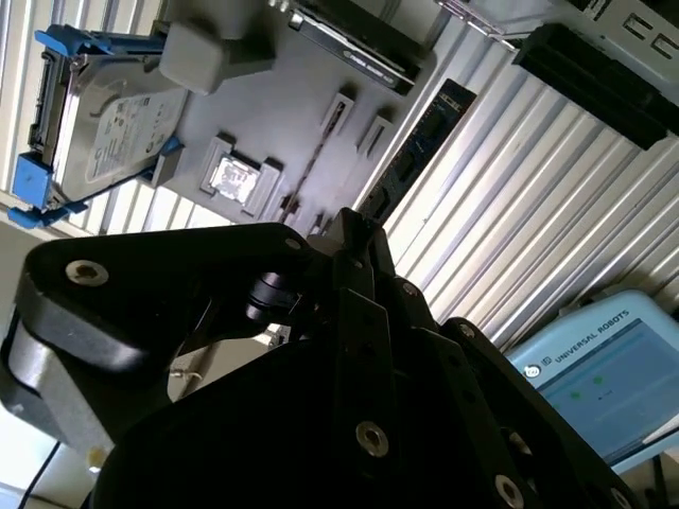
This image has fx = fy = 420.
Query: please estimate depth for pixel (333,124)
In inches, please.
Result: About 13.6 inches
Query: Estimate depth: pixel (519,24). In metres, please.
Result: About 0.234 metres
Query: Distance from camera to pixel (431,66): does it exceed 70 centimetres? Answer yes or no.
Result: No
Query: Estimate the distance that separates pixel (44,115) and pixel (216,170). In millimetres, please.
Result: About 156 millimetres
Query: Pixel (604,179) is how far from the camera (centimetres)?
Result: About 36.6 centimetres
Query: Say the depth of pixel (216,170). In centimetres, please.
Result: About 37.2 centimetres
